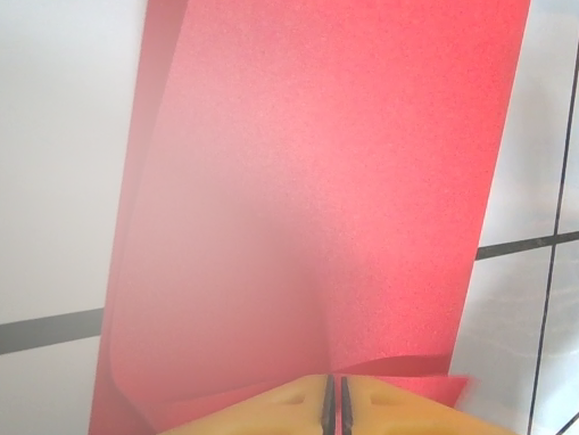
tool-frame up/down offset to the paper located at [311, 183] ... Up by 4.3 centimetres
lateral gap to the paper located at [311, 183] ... Left by 0.5 centimetres
